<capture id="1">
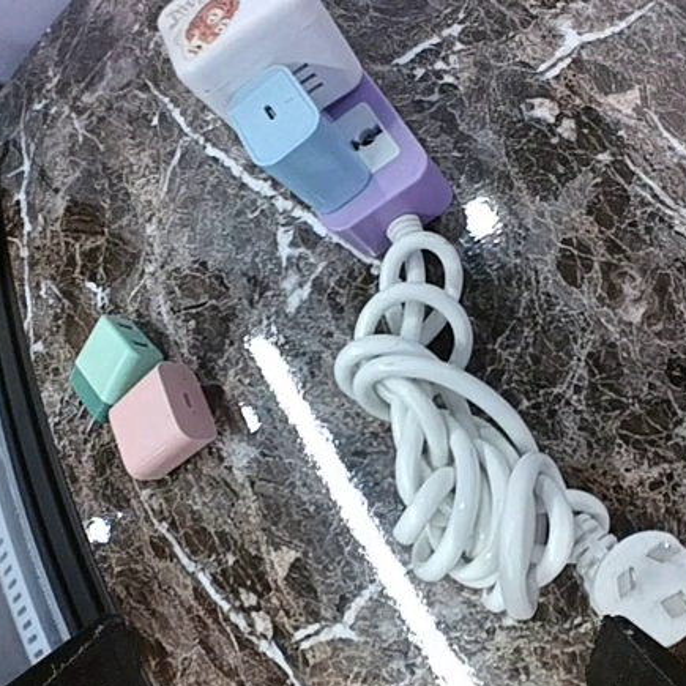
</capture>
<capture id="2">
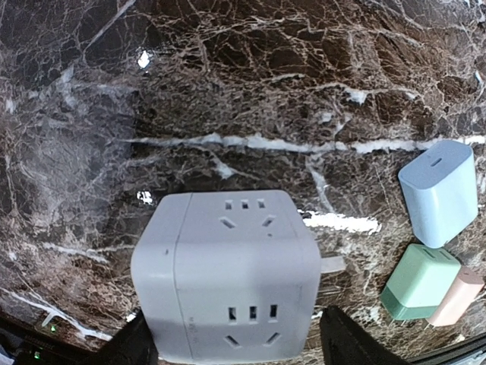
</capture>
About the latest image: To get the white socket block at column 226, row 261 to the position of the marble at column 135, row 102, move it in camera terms 0.042 meters to the left, 0.057 meters up and 0.036 meters forward.
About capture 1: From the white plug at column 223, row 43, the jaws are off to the right as seen in the photo.
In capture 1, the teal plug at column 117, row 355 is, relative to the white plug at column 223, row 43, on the left.
